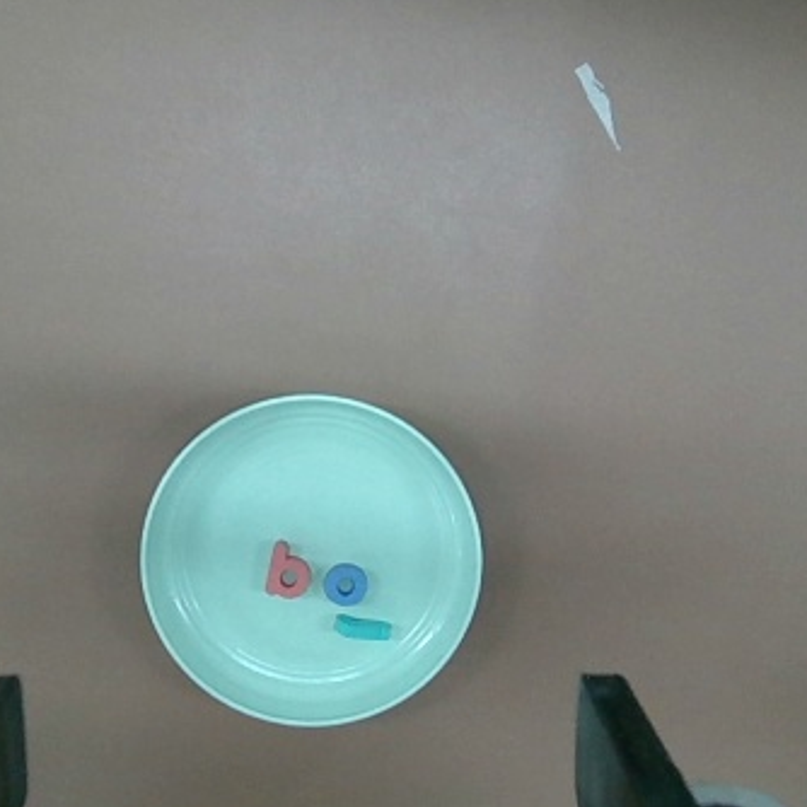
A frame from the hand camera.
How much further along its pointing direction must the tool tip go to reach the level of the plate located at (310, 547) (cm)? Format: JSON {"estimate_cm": 39.3}
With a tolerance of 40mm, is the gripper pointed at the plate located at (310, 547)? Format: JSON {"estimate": false}
